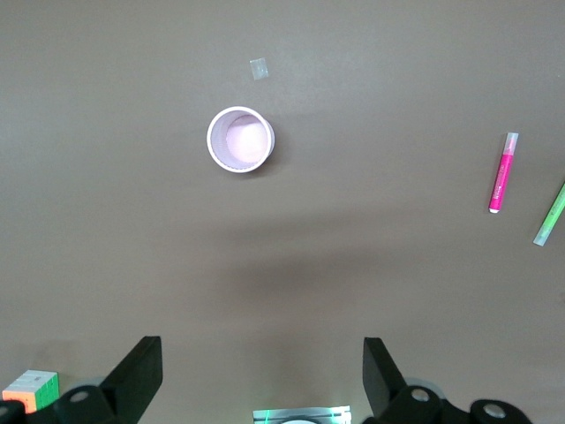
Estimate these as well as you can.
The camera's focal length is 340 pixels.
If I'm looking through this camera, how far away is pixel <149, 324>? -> About 64.8 centimetres
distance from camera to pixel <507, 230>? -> About 57.6 centimetres
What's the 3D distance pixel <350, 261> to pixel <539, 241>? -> About 31.7 centimetres
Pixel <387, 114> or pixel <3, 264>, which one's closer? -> Pixel <387, 114>
